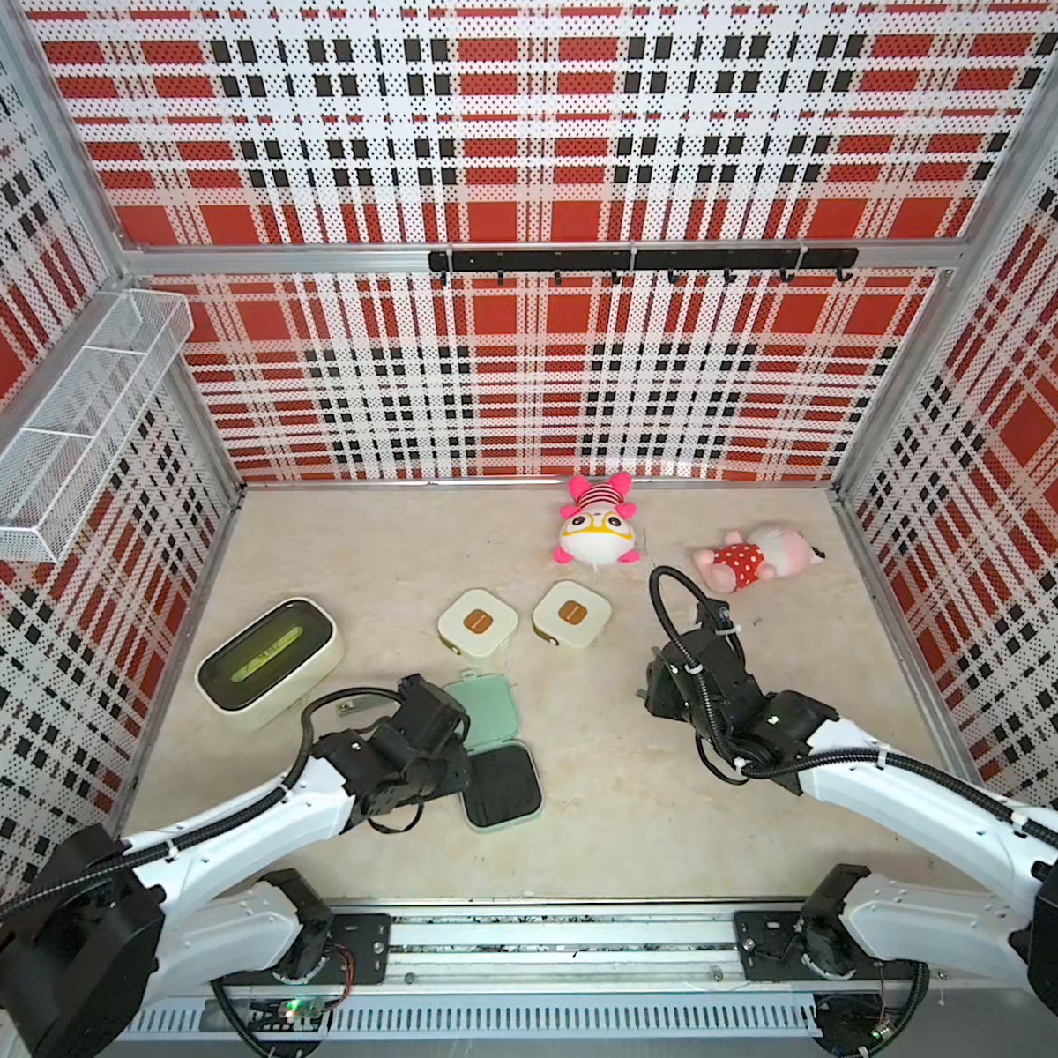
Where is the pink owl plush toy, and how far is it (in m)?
(597, 531), 1.073 m
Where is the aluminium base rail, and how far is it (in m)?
(450, 978), 0.742 m
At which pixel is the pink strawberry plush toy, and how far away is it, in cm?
(770, 552), 104.2 cm
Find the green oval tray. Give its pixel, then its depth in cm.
(279, 659), 93.5 cm
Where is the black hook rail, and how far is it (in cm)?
(443, 261), 89.3 cm
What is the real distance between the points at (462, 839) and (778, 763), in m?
0.437
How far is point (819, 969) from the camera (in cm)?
72.3
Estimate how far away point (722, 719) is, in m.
0.628
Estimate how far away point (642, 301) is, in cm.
99.7
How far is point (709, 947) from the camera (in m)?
0.762
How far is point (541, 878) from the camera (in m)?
0.806
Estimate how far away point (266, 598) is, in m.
1.085
